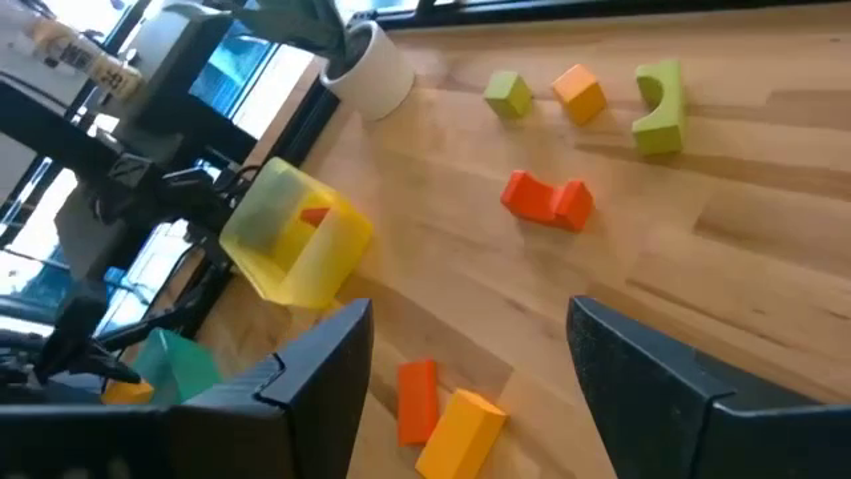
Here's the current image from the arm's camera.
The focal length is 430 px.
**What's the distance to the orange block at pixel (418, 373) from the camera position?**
34.3 centimeters

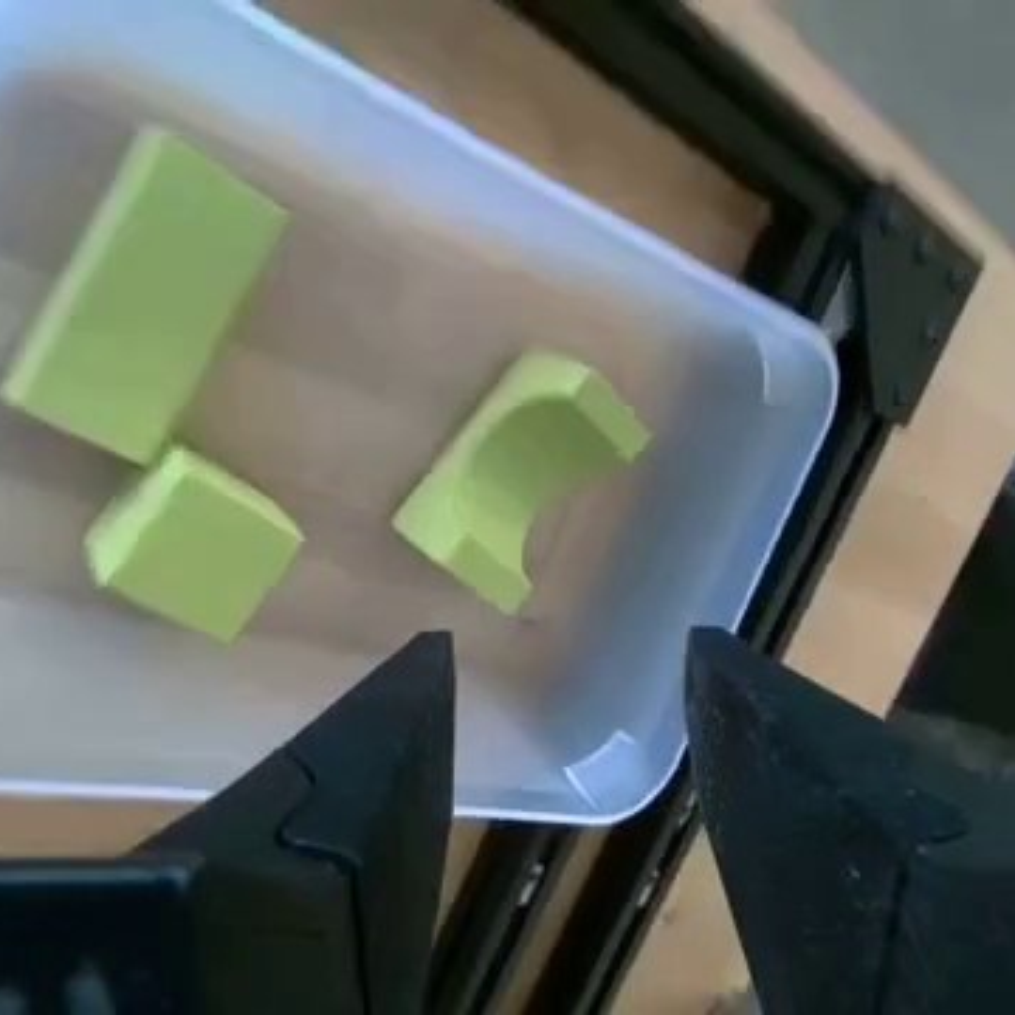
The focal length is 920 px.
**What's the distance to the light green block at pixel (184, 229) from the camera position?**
18.2 centimeters

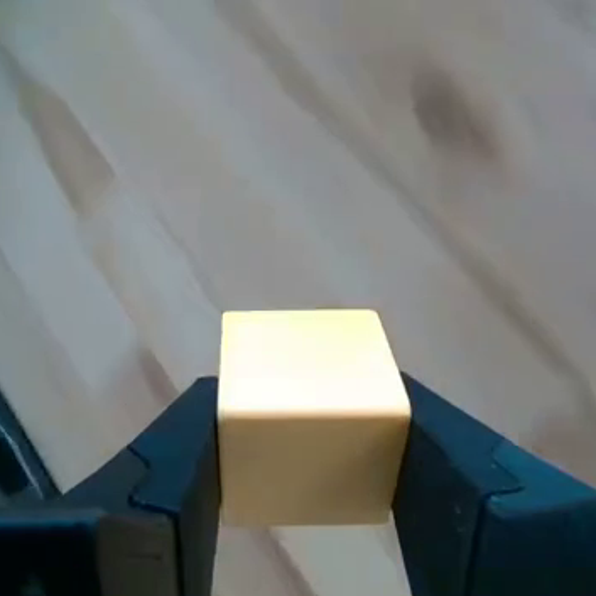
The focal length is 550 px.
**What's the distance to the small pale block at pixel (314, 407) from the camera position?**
8.4 centimeters

